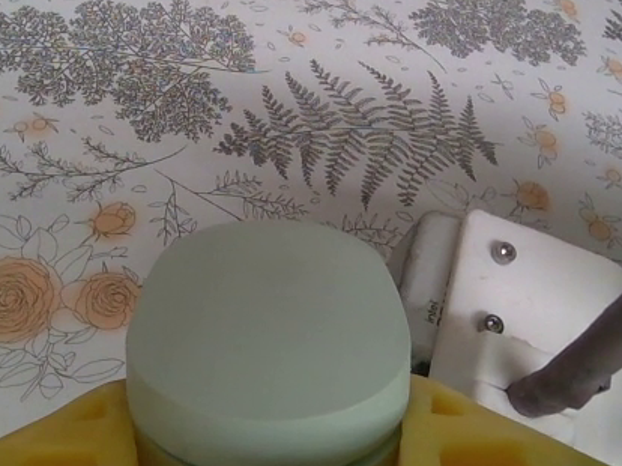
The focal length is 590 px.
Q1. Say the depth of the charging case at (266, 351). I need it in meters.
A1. Depth: 0.072 m.

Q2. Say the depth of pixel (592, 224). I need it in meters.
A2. Depth: 0.330 m.

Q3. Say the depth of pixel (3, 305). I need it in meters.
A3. Depth: 0.238 m.

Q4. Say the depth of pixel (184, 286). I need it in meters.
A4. Depth: 0.083 m.

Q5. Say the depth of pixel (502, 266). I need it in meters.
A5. Depth: 0.148 m.

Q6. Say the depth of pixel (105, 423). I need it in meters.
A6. Depth: 0.074 m.

